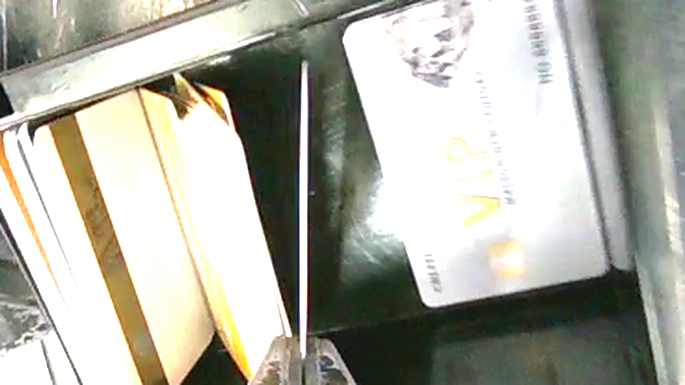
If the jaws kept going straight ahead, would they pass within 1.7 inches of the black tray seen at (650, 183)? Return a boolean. False
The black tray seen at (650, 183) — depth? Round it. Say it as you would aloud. Five inches.
